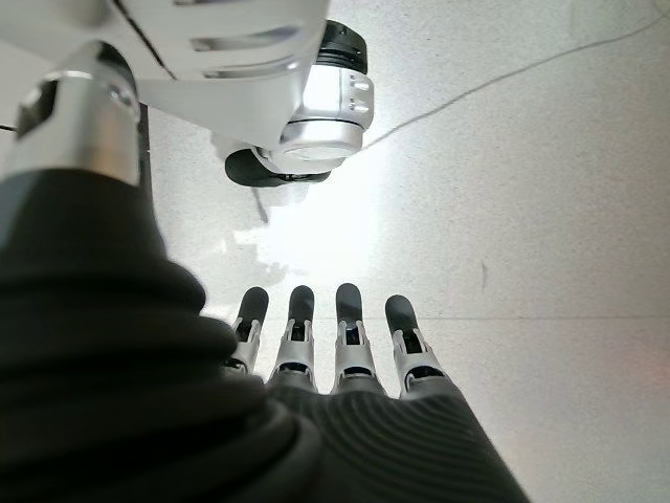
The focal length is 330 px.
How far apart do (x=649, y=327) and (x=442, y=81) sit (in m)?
0.673

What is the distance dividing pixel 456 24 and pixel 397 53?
0.115 metres

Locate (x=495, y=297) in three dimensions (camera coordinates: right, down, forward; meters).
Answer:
(0.363, 0.128, 0.661)

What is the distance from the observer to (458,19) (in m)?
0.587

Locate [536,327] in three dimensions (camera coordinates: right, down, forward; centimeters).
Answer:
(45.2, 19.1, 67.8)

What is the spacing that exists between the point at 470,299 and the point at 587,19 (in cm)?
54.8

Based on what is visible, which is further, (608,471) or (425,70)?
(608,471)

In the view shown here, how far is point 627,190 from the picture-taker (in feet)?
2.141

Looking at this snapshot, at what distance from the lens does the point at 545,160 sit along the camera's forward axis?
2.072ft

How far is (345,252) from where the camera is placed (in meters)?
0.625

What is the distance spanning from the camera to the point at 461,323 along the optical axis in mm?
663

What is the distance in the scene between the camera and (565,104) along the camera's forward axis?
620 mm

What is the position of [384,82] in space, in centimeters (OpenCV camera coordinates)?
(12.9, -26.7, 59.1)

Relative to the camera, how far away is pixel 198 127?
57.4 centimetres

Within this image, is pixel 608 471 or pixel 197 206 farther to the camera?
pixel 608 471

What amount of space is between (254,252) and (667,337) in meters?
0.885

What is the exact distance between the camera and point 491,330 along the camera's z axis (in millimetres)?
671

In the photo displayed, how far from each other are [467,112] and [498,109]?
58 mm

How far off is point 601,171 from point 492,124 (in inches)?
9.30

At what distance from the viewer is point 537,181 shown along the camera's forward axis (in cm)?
63.6
